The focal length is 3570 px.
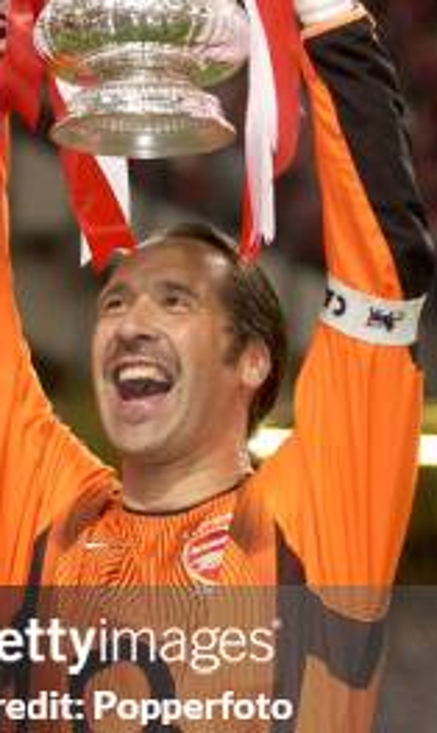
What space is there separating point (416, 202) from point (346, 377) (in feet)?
0.79

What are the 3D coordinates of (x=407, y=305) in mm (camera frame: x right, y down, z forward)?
(242, -78, 4575)

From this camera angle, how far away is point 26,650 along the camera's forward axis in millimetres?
4673

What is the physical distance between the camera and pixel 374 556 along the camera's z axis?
15.0ft

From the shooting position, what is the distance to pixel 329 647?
457 centimetres

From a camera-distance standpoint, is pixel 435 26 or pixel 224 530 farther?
pixel 435 26

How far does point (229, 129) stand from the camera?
485 centimetres

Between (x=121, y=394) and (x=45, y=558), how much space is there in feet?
0.83

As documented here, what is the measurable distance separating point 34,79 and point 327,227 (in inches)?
24.2

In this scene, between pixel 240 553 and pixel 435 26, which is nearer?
pixel 240 553

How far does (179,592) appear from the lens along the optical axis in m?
4.63

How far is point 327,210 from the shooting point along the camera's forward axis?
456 cm

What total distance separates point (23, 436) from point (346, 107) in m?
0.66

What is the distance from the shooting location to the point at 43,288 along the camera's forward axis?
81.1ft

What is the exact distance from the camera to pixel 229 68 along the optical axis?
16.5ft

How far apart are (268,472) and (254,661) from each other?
0.26 meters

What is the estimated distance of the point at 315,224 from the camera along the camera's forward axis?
2539 cm

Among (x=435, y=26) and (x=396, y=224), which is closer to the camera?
(x=396, y=224)

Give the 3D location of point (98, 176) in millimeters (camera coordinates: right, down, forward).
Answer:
(-172, -272, 5131)

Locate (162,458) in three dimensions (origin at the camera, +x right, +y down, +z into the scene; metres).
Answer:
(-0.07, 0.12, 4.68)

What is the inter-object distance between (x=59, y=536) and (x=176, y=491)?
17 cm
